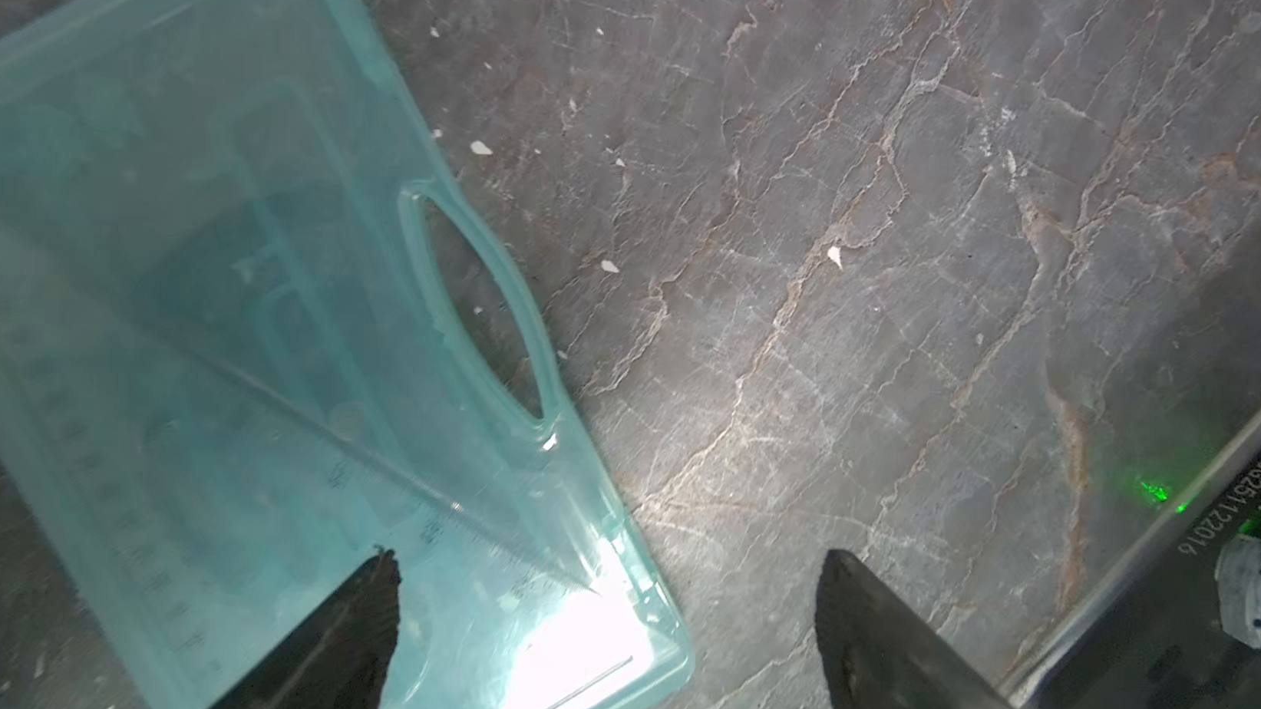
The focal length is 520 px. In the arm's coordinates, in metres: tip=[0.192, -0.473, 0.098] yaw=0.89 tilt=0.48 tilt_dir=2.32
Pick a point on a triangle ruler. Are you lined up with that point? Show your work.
Triangle ruler: at (319, 465)
Spot straight below the gripper: (592, 457)
Gap right in the image ≈ -0.090 m
Gap up in the image ≈ -0.001 m
Image right, in the arm's axes = (cos(yaw), sin(yaw)) = (cos(0.89), sin(0.89)) = (0.629, 0.777)
Image up, in the arm's axes = (-sin(yaw), cos(yaw)) = (-0.777, 0.629)
Move = gap right · image right + gap up · image up = -0.090 · (0.629, 0.777) + (-0.001) · (-0.777, 0.629) = (-0.056, -0.071) m
New position = tip + move = (0.192, -0.473) + (-0.056, -0.071) = (0.136, -0.544) m
Length of the move = √((-0.056)² + (-0.071)²) = 0.090 m
Lined up (within 0.02 m)? 0.090 ≥ 0.02, so no
